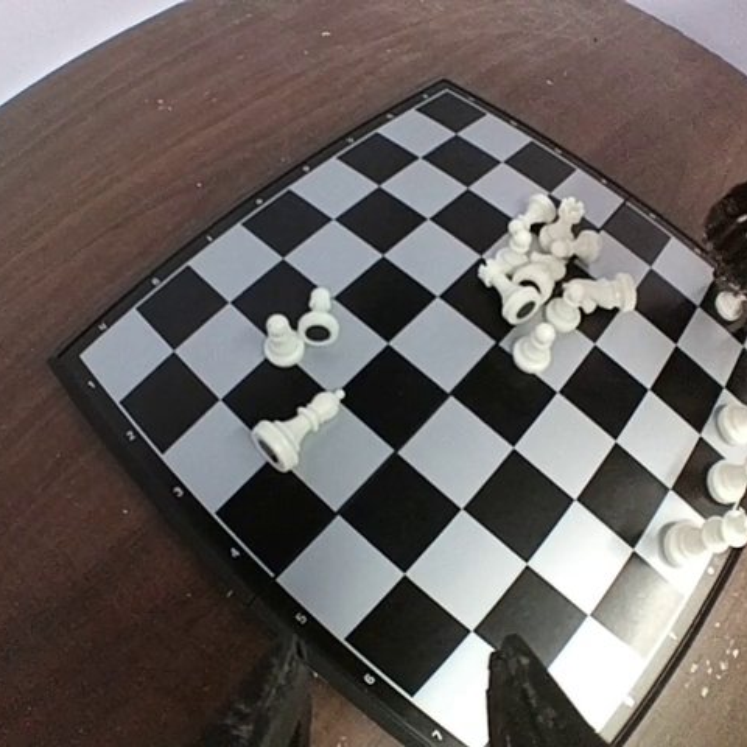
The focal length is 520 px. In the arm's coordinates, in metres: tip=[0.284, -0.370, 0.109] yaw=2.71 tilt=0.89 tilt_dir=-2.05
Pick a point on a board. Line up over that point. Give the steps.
Board: at (478, 501)
Spot straight below the gripper: (384, 647)
Error right in the picture ≈ 0.034 m
Error up in the picture ≈ 0.052 m
Picture right, in the arm's axes = (cos(yaw), sin(yaw)) = (cos(2.71), sin(2.71)) = (-0.908, 0.418)
Picture up, in the arm's axes = (-sin(yaw), cos(yaw)) = (-0.418, -0.908)
Move = error right × picture right + error up × picture up = 0.034 × (-0.908, 0.418) + 0.052 × (-0.418, -0.908) = (-0.053, -0.033) m
New position = tip + move = (0.284, -0.370) + (-0.053, -0.033) = (0.231, -0.403) m
Length of the move = √((-0.053)² + (-0.033)²) = 0.062 m
Lined up to begin with (within 0.02 m)? 0.062 ≥ 0.02, so no
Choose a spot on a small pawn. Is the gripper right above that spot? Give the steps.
Small pawn: at (533, 357)
Spot straight below the gripper: (384, 647)
Error right in the picture ≈ 0.058 m
Error up in the picture ≈ 0.108 m
Picture right, in the arm's axes = (cos(yaw), sin(yaw)) = (cos(2.71), sin(2.71)) = (-0.908, 0.418)
Picture up, in the arm's axes = (-sin(yaw), cos(yaw)) = (-0.418, -0.908)
Move = error right × picture right + error up × picture up = 0.058 × (-0.908, 0.418) + 0.108 × (-0.418, -0.908) = (-0.098, -0.074) m
New position = tip + move = (0.284, -0.370) + (-0.098, -0.074) = (0.186, -0.444) m
Length of the move = √((-0.098)² + (-0.074)²) = 0.123 m
Lined up (within 0.02 m)? 0.123 ≥ 0.02, so no
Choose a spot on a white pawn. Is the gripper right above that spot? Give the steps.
White pawn: at (727, 481)
Spot straight below the gripper: (384, 647)
Error right in the picture ≈ 0.140 m
Error up in the picture ≈ 0.055 m
Picture right, in the arm's axes = (cos(yaw), sin(yaw)) = (cos(2.71), sin(2.71)) = (-0.908, 0.418)
Picture up, in the arm's axes = (-sin(yaw), cos(yaw)) = (-0.418, -0.908)
Move = error right × picture right + error up × picture up = 0.140 × (-0.908, 0.418) + 0.055 × (-0.418, -0.908) = (-0.150, 0.009) m
New position = tip + move = (0.284, -0.370) + (-0.150, 0.009) = (0.134, -0.361) m
Length of the move = √((-0.150)² + 0.009²) = 0.150 m
Lined up (within 0.02 m)? 0.150 ≥ 0.02, so no
